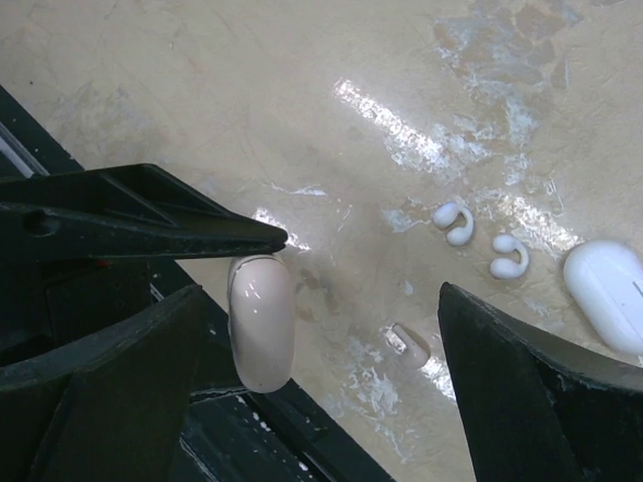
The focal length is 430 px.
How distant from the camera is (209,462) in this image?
33.4cm

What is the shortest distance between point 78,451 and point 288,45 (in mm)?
329

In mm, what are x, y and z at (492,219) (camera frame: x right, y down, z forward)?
(111, -14, 277)

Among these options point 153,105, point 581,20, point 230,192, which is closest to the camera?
point 581,20

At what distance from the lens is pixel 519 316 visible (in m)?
0.268

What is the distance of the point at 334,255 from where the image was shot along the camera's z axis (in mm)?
315

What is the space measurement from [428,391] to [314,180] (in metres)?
0.169

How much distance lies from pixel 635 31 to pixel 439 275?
0.619 ft

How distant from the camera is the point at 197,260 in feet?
1.176

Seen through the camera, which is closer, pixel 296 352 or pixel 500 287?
pixel 500 287

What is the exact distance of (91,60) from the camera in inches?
16.47

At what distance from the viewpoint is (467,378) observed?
116 millimetres

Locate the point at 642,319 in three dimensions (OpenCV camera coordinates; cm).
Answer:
(17.0, 4.2, 22.4)

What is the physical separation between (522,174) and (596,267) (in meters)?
0.072

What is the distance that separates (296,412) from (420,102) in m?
0.241

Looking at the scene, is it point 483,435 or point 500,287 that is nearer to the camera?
point 483,435

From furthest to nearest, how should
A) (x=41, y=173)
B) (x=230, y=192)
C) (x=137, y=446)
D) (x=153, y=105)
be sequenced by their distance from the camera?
(x=41, y=173), (x=153, y=105), (x=230, y=192), (x=137, y=446)

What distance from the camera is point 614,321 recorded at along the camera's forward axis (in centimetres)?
23.0

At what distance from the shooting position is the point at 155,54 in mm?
389

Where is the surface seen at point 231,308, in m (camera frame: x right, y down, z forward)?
(-0.031, 0.024, 0.151)

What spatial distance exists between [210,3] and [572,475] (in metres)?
0.411

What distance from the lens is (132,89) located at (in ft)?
1.300

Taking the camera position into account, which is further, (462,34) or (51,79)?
(51,79)
